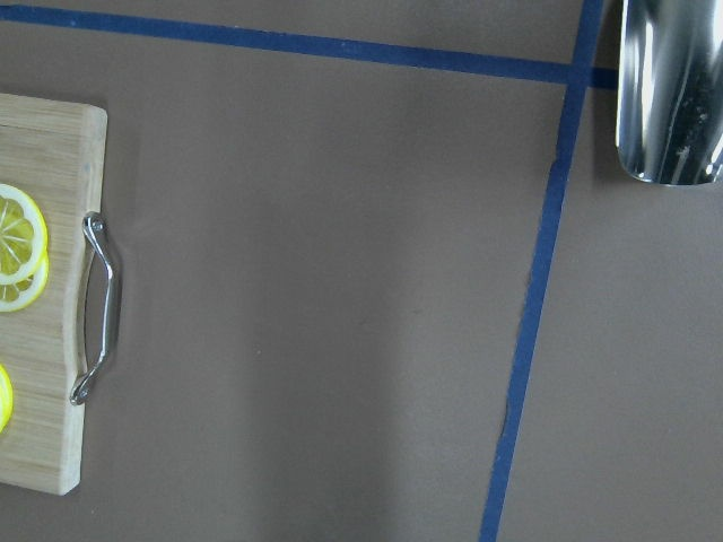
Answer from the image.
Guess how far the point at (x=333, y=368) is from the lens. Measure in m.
0.308
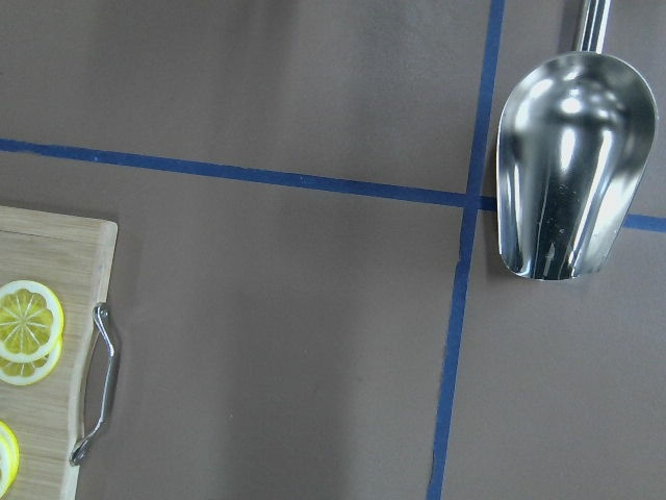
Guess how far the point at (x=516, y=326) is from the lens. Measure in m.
0.339
